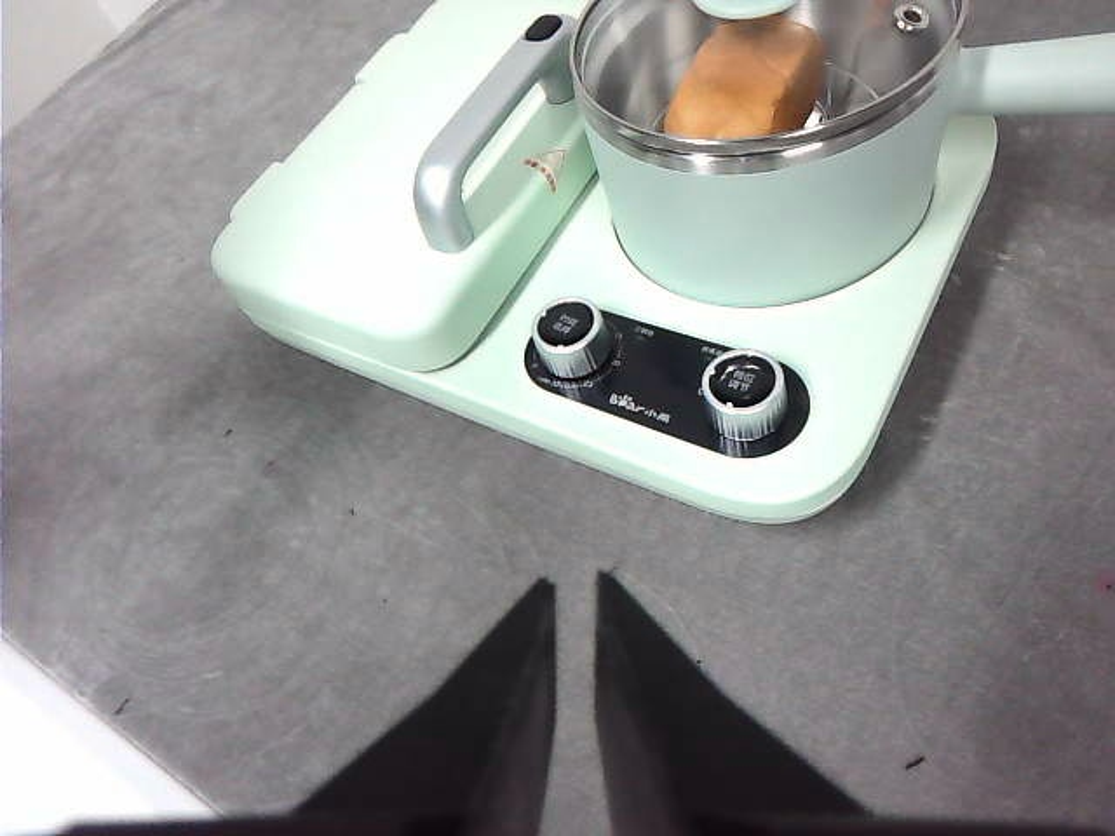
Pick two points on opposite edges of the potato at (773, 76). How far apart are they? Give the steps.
Real span ~ 5.6 cm
Edge pixels: (685, 76), (823, 76)
Span in the image = 823 - 685 = 138 px
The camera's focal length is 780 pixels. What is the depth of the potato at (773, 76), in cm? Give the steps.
Depth = focal length * real span / span in the image = 780 * 5.6 / 138 = 31.7 cm
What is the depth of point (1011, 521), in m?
0.33
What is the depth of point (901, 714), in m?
0.31
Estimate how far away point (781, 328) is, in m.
0.35
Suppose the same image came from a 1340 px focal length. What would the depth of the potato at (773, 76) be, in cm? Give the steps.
Depth = focal length * real span / span in the image = 1340 * 5.6 / 138 = 54.4 cm
